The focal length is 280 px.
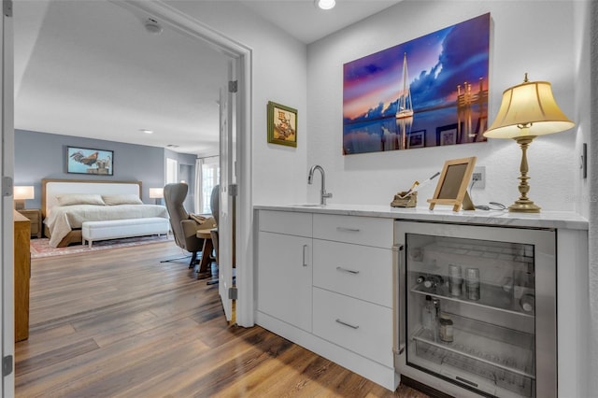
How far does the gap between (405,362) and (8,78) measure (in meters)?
2.20

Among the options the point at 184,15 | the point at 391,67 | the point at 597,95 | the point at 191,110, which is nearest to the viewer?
the point at 597,95

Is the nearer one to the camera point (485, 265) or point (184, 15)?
point (485, 265)

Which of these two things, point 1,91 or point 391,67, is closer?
point 1,91

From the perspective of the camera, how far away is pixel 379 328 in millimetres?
1462

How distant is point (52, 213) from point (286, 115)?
575 cm

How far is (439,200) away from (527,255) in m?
0.47

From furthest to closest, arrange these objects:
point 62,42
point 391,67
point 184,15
point 62,42, point 391,67, point 184,15

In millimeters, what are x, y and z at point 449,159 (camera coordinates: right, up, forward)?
(959, 252, 1793)

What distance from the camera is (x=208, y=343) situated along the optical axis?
6.12 ft

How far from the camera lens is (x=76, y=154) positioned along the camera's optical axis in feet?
21.8

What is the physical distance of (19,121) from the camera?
5.30 metres

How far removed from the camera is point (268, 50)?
2.21 metres

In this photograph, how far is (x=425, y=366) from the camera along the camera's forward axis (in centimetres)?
137

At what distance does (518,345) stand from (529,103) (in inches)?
42.0

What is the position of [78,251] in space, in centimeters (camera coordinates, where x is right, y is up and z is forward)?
(-368, -88, 471)

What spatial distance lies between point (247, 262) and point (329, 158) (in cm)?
110

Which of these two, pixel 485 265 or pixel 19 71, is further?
pixel 19 71

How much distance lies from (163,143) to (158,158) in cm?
78

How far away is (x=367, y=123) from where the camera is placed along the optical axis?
218cm

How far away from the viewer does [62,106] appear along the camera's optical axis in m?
4.36

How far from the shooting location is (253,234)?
2.15 metres

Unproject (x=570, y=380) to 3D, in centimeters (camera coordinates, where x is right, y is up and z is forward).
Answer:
(97, -65, 101)
